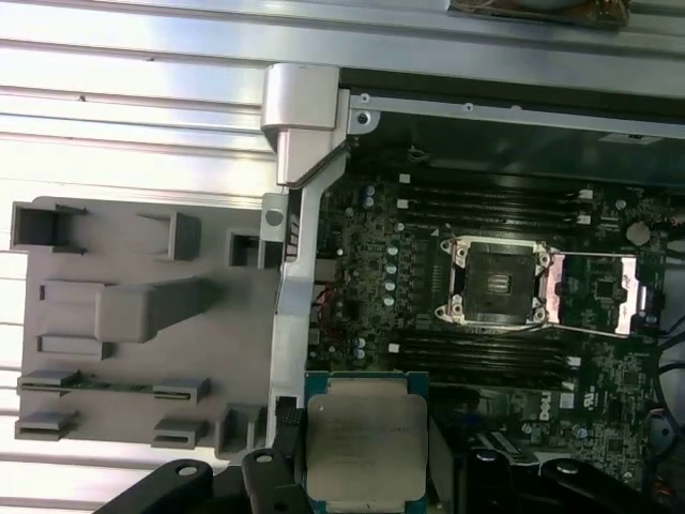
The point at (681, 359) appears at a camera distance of 14.7 inches.
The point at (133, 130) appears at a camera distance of 14.4 inches.
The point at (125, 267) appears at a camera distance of 14.2 inches.
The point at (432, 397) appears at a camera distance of 14.0 inches.
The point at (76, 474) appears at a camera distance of 14.6 inches.
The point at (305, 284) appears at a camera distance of 8.4 inches.
